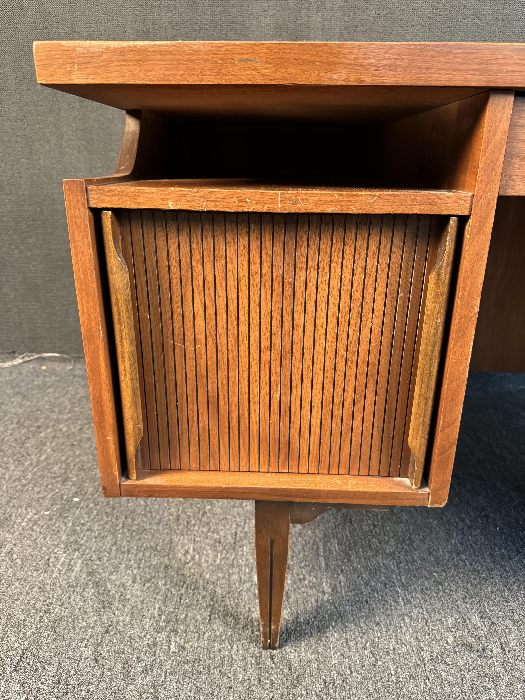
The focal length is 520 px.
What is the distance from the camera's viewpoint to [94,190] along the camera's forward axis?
445 mm

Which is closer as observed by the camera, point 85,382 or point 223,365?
point 223,365

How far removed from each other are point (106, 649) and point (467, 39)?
132 cm

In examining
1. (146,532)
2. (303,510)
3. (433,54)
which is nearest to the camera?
(433,54)

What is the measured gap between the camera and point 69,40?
51 centimetres

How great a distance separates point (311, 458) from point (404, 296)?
0.19 meters

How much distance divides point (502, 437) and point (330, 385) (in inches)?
32.1

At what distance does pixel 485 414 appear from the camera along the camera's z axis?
1.26 meters

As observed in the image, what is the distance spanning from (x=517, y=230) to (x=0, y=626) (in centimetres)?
107

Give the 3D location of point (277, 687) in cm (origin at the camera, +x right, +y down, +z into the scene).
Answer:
(2, 41, 63)

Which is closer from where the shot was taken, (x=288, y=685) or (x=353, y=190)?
(x=353, y=190)

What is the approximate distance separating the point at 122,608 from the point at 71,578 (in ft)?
0.35

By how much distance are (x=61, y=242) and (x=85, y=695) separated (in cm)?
112

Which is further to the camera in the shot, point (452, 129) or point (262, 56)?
point (452, 129)

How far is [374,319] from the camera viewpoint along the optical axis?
1.61ft

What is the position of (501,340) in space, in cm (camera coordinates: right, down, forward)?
(51, -2, 111)

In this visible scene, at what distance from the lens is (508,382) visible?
4.66 feet

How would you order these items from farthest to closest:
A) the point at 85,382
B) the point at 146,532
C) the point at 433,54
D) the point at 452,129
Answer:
the point at 85,382 → the point at 146,532 → the point at 452,129 → the point at 433,54

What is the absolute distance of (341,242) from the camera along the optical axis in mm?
467

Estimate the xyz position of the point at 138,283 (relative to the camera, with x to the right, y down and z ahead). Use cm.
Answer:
(-12, -6, 49)

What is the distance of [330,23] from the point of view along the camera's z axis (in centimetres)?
114

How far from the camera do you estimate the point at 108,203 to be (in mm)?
448

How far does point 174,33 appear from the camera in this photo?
1183 mm
